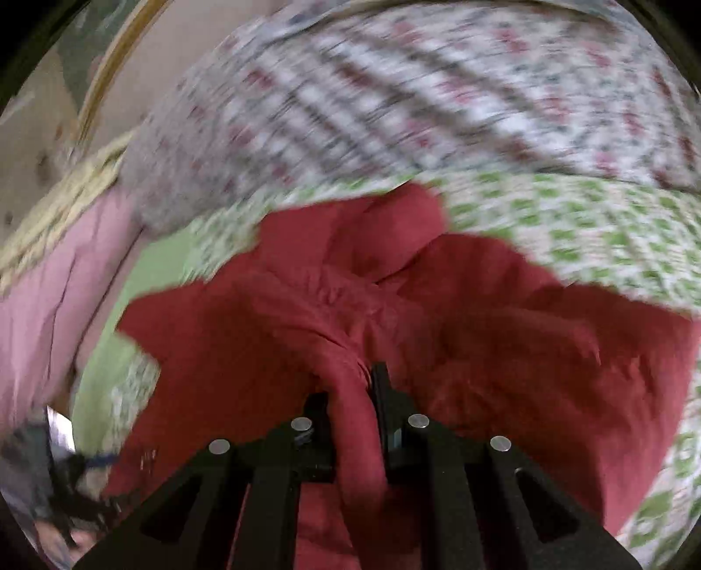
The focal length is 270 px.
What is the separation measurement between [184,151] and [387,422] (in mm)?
589

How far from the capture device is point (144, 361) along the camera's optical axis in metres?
0.39

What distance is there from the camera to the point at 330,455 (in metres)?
0.07

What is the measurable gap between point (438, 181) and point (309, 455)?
36.0 centimetres

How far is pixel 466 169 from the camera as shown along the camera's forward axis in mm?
316

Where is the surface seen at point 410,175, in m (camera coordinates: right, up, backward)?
(0.079, 0.181, -0.355)

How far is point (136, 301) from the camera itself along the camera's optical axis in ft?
1.71

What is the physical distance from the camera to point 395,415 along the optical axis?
79mm

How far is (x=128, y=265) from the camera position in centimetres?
63.4

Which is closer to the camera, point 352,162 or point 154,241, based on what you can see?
point 352,162

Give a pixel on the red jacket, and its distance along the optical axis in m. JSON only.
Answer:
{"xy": [359, 421], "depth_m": 0.076}

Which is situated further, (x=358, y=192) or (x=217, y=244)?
(x=217, y=244)

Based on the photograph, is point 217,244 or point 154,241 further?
point 154,241

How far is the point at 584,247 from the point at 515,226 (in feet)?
0.29

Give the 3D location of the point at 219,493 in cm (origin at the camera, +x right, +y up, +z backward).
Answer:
(-3.2, -4.5, -4.5)

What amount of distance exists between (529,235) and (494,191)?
0.08 metres

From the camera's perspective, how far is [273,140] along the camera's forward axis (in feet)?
1.19

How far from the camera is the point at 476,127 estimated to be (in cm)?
27.6
